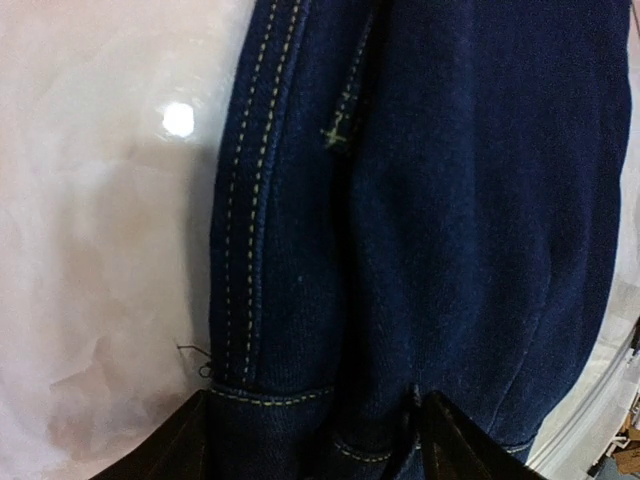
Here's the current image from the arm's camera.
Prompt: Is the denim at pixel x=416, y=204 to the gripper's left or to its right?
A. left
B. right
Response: B

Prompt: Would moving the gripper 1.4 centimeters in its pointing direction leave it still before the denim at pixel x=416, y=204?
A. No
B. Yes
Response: B

